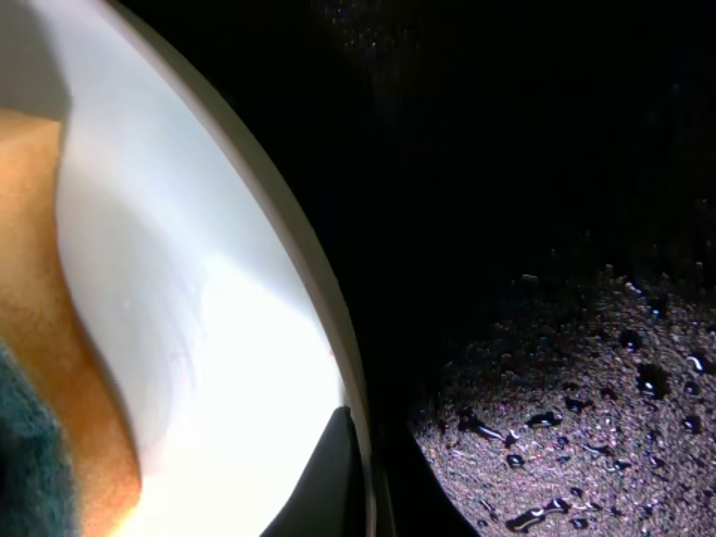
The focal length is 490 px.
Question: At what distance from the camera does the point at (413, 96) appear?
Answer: I'd say 7.4 centimetres.

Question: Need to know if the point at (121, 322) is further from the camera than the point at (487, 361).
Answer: Yes.

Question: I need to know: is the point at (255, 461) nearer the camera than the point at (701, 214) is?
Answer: No.

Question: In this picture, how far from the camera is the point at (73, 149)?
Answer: About 9.5 centimetres from the camera.

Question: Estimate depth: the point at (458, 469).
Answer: About 10.1 centimetres.

